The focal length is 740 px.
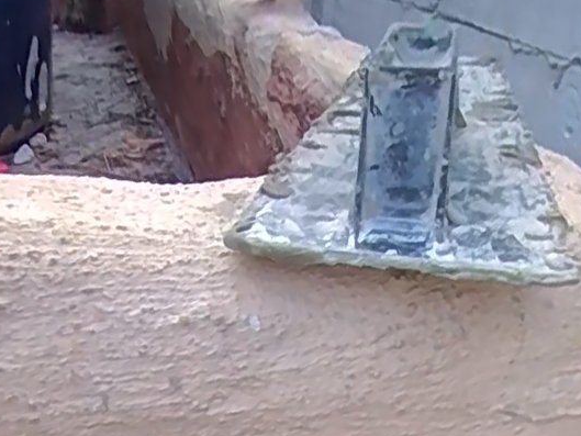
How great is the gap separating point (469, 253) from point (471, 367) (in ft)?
0.16

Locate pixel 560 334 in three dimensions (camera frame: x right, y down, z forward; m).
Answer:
(0.100, 0.043, 0.281)

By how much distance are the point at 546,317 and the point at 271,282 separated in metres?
0.10

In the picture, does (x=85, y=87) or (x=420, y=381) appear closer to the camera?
(x=420, y=381)

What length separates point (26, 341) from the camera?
0.24m

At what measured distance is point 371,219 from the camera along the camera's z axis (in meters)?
0.27

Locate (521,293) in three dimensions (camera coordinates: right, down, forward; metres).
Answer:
(0.084, 0.028, 0.277)

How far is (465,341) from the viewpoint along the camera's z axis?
27.2 centimetres

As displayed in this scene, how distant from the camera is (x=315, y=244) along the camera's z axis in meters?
0.25

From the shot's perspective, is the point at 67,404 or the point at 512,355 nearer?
the point at 67,404

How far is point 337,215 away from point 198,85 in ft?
2.78

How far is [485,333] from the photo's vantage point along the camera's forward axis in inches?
10.78

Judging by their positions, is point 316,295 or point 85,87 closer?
point 316,295

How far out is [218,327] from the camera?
0.25m

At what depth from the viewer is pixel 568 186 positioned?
330 millimetres

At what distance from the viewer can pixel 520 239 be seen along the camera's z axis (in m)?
0.26

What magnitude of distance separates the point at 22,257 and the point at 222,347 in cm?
7.3

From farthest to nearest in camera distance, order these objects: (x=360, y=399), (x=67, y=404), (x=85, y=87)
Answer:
(x=85, y=87), (x=360, y=399), (x=67, y=404)

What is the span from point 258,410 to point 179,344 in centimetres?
3.6

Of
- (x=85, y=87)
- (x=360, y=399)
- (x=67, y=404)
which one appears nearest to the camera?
(x=67, y=404)

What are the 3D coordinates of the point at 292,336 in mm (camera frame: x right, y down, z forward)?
(1, 41, 259)

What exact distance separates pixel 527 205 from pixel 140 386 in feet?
0.51

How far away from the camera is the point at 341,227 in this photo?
0.26 metres
